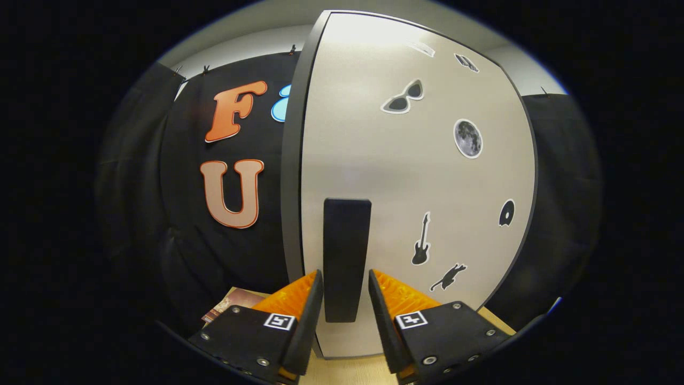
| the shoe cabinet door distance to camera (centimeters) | 13 |
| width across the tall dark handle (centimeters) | 3 |
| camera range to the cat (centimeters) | 16 |
